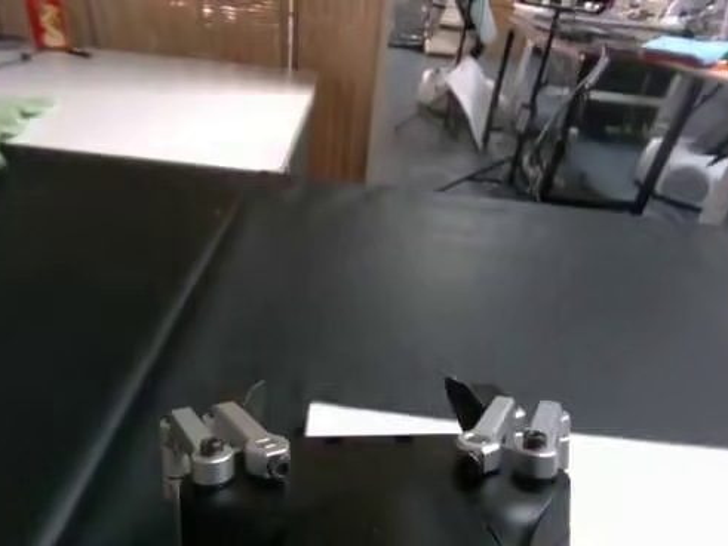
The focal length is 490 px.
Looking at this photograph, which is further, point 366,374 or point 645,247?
point 645,247

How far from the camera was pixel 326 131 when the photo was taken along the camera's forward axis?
44.54 inches

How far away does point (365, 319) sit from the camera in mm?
400

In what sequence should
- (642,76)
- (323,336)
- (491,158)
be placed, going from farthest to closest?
1. (642,76)
2. (491,158)
3. (323,336)

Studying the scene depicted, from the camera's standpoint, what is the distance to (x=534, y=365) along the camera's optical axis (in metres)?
0.38

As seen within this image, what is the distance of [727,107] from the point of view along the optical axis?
282.6 cm

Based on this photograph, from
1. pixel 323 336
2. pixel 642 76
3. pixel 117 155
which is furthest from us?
pixel 642 76

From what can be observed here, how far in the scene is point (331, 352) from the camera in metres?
0.36

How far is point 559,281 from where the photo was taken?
1.573 ft

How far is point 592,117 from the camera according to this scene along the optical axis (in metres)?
3.69

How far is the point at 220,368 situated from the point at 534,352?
0.24 meters

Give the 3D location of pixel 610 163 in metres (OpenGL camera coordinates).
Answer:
(1.552, 0.687, -3.175)

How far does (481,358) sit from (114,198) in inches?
16.27

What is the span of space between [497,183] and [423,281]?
234.4 centimetres

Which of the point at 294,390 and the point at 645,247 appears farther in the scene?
the point at 645,247

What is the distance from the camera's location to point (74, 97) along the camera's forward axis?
792 mm

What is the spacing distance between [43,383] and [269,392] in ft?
0.48

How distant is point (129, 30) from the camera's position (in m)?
1.17

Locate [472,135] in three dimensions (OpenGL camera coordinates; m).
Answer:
(0.682, 0.867, -3.153)

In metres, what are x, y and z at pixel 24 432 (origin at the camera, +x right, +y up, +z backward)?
(-0.202, -0.095, -0.277)

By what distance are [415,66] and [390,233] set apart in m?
5.00

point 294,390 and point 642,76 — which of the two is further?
point 642,76

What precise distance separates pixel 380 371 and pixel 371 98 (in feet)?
2.52
